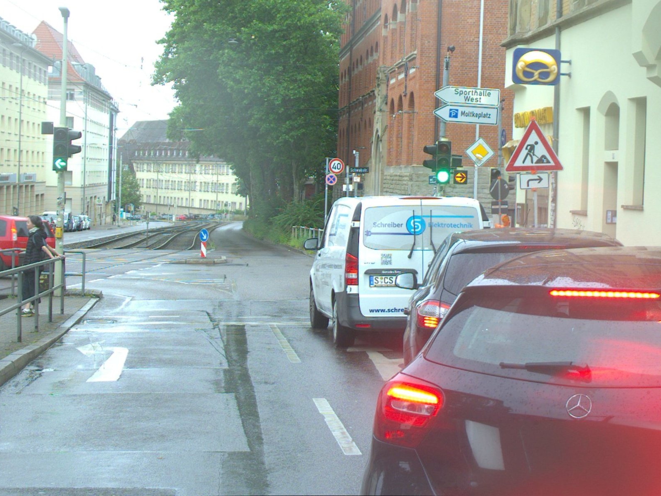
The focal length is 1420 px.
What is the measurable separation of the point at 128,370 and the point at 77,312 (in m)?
8.13

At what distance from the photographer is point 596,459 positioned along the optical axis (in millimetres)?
4404

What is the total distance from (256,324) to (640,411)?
56.0ft

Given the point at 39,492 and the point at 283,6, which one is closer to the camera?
the point at 39,492

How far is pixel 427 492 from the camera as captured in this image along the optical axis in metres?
4.69

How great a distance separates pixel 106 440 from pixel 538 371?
5.75m

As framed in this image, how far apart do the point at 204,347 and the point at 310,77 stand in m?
60.3

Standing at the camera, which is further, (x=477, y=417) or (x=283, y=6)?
(x=283, y=6)

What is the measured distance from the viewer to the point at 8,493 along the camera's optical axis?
810 cm

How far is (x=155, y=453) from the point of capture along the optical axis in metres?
9.28

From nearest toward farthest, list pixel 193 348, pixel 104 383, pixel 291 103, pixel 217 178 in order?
pixel 104 383 → pixel 193 348 → pixel 217 178 → pixel 291 103

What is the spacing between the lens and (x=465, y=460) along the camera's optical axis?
4573 mm

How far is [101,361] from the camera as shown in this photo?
15371 millimetres

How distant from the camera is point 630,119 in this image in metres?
24.7

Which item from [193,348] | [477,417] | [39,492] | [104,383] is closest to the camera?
[477,417]

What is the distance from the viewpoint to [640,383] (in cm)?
437

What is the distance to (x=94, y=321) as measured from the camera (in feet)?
70.8

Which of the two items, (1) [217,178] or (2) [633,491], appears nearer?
(2) [633,491]

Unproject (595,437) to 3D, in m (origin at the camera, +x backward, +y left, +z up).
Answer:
(-4.35, -0.81, -0.58)

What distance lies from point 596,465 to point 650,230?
1844 centimetres

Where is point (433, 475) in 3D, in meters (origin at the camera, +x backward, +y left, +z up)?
(-4.63, -0.34, -0.74)

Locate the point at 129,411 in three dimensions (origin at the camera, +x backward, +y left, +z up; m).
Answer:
(-11.25, 1.60, -1.29)

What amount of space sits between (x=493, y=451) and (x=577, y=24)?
76.8 ft
